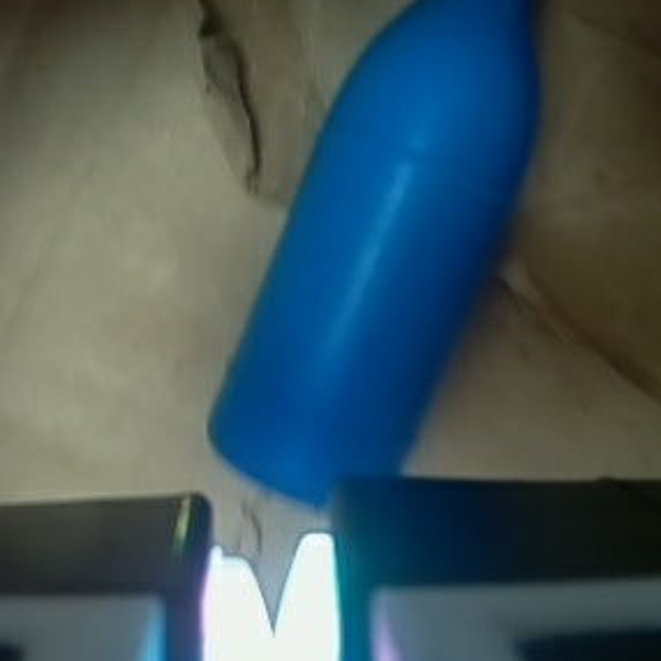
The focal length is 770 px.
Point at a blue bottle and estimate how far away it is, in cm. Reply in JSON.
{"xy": [407, 199], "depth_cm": 11.0}
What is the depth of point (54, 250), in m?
0.147
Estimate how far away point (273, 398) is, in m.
0.113
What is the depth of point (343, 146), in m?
0.114
